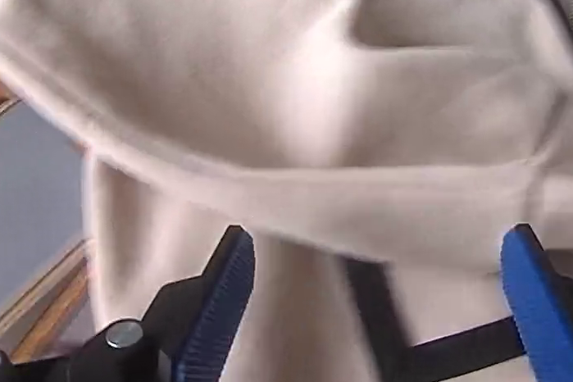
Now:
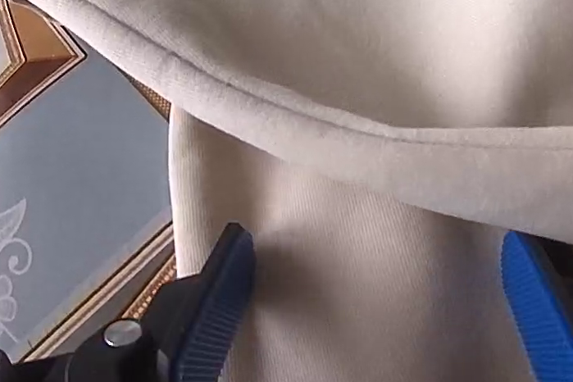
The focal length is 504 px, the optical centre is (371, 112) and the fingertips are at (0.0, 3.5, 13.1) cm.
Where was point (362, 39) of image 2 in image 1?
[229, 101]
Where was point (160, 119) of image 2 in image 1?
[77, 155]
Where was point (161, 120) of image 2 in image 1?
[77, 156]
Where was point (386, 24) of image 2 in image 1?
[249, 89]
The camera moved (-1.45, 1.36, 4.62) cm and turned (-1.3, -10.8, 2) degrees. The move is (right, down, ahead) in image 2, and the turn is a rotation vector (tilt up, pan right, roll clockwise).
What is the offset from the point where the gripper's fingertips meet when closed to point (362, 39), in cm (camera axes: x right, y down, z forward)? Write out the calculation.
Same point in image 1: (229, 101)
Lens distortion: small
With the camera's turn undone = (229, 101) rotated by (1.3, 10.8, -2) degrees = (327, 93)
Disparity in y = 93 - 39 = 54 px
Pixels from centre = 93 - 112 = -19 px
Depth = (focal length * move down - pixels from centre * move ahead) / disparity = (504 * 1.36 - (-19) * 4.62) / 54 = (685.44 - (-87.78)) / 54 = 773.22 / 54 = 14.3 cm
Right of the camera = (x - centre x) * depth / focal length = (362 - 371) * 14.3 / 504 = -0.3 cm
Down from the camera = (y - centre y) * depth / focal length = (39 - 112) * 14.3 / 504 = -2.1 cm
Offset = (right, down, depth) - fingertips = (-0.3, -2.1, 14.3) - (0.0, 3.5, 13.1) = (-0.3, -5.6, 1.2) cm
Is that point where the fingertips would close? no
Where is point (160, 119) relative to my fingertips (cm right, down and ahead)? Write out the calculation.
Same point in image 1: (77, 155)
Lens distortion: too large to triangulate
Estimated depth: about 14.0 cm
Right of the camera: about -6.2 cm
Down from the camera: about 0.2 cm
Offset = (right, down, depth) - fingertips = (-6.2, 0.2, 14.0) - (0.0, 3.5, 13.1) = (-6.2, -3.3, 0.9) cm
Is that point where the fingertips would close? no
